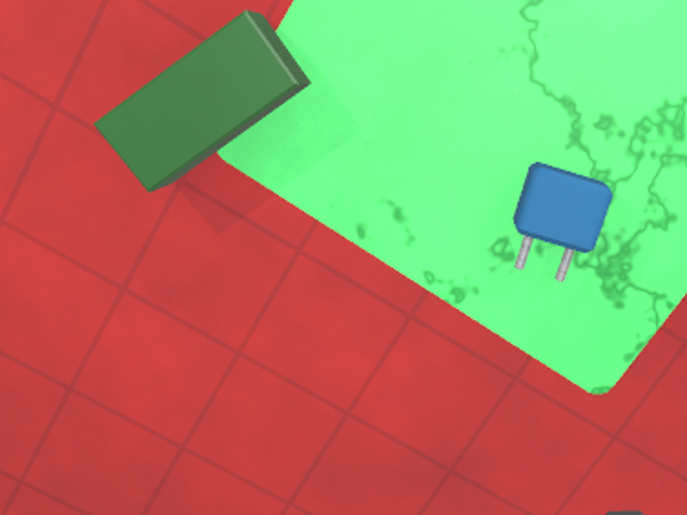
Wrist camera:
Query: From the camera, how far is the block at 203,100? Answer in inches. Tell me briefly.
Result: Looks like 12.4 inches.
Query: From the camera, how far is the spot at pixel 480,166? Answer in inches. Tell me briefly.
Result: Looks like 12.9 inches.
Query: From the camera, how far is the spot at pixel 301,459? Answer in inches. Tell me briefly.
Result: Looks like 14.9 inches.
